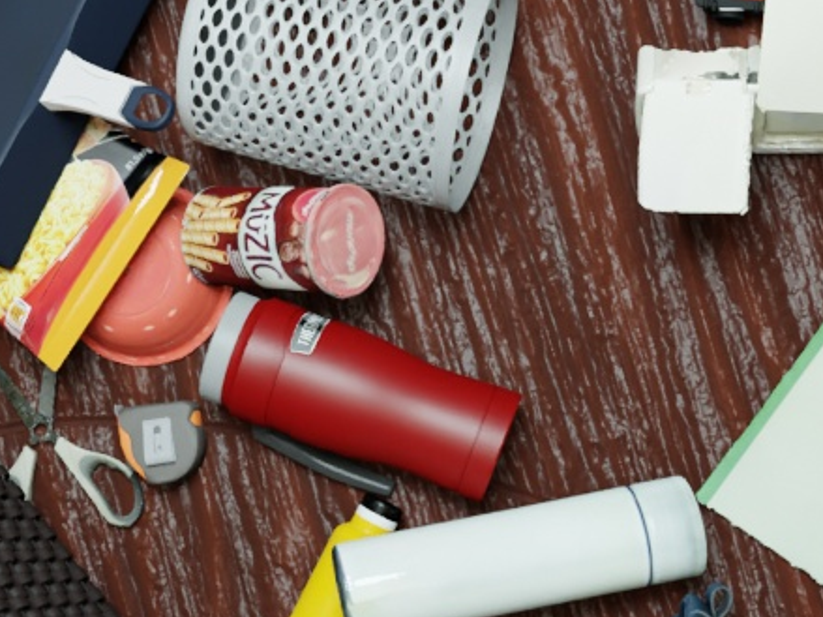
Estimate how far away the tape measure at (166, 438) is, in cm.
119.1
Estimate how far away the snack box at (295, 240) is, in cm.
112.6
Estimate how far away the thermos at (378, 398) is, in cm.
114.3
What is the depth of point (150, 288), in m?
1.169
